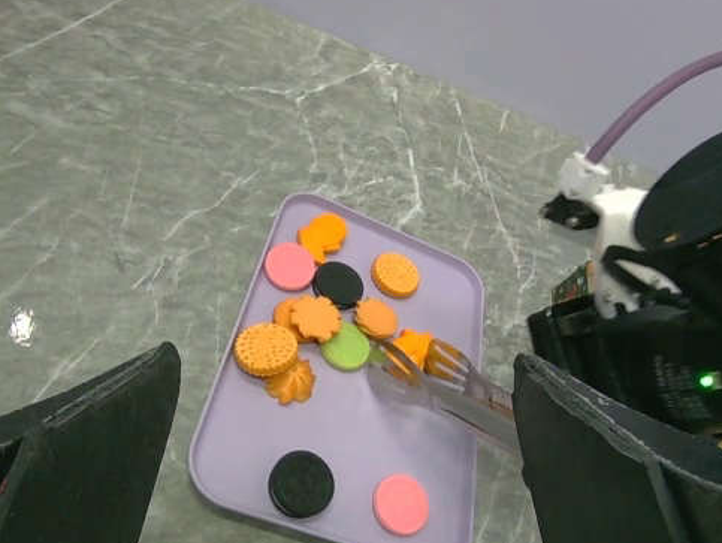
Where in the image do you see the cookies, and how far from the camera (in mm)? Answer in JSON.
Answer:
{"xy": [317, 320], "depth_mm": 475}

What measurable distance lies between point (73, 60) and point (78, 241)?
213mm

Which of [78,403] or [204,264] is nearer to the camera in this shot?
[78,403]

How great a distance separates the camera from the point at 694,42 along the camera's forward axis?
769 mm

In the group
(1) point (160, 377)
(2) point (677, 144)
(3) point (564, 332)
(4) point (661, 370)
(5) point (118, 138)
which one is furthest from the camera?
(2) point (677, 144)

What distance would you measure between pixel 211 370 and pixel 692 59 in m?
0.75

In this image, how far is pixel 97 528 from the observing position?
105mm

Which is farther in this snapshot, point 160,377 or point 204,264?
point 204,264

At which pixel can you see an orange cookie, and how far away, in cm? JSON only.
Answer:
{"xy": [414, 349], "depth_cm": 50.6}

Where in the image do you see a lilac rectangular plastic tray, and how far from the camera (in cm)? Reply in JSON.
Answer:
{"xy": [232, 442], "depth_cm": 41.3}

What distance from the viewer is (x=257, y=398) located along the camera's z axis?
439 mm

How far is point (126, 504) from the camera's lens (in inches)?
4.63

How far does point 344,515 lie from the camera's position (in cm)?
41.4

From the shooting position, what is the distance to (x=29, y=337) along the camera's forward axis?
39.9 centimetres

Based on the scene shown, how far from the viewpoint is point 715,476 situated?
0.235 ft

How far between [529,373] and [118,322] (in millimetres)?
369

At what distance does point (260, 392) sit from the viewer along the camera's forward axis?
1.453 feet

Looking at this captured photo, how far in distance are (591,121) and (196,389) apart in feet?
2.35

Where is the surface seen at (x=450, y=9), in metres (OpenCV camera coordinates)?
(0.113, -0.330, 0.747)

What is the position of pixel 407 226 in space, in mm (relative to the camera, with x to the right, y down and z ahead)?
(49, -47, 622)
